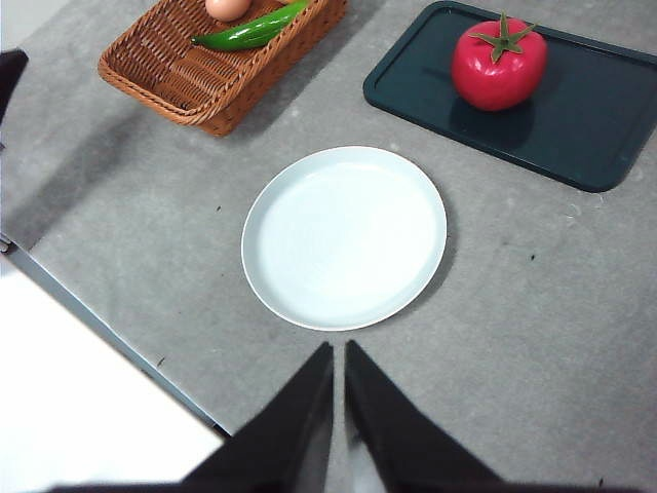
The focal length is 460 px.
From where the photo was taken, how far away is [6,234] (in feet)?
1.701

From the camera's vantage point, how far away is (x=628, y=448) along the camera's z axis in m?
0.309

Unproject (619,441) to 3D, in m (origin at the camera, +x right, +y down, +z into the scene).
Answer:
(0.190, 0.132, 0.312)

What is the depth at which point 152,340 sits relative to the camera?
0.420 metres

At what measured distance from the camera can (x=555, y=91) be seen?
448 mm

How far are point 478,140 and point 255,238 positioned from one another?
23.0 cm

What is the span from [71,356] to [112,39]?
448 mm

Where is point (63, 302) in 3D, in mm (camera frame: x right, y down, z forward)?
(-274, 58, 466)

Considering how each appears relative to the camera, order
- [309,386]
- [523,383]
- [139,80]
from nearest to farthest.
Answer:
[309,386]
[523,383]
[139,80]

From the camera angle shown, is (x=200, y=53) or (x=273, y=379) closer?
(x=273, y=379)

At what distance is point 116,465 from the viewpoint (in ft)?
1.234

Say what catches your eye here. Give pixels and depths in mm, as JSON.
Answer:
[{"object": "tomato", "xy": [500, 64], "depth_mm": 398}, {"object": "empty pale grey plate", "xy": [344, 236], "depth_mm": 422}, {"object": "dark flat tray", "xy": [606, 114], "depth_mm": 424}, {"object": "brown wicker basket", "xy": [221, 62], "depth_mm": 564}]

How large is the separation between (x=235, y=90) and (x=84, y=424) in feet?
1.098

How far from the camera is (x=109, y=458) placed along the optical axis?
38.0 centimetres

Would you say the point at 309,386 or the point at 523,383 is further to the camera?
the point at 523,383

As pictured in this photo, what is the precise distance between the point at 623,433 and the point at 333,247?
25.7 cm

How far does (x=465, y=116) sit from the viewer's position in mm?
456

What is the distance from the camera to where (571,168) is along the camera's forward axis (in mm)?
405
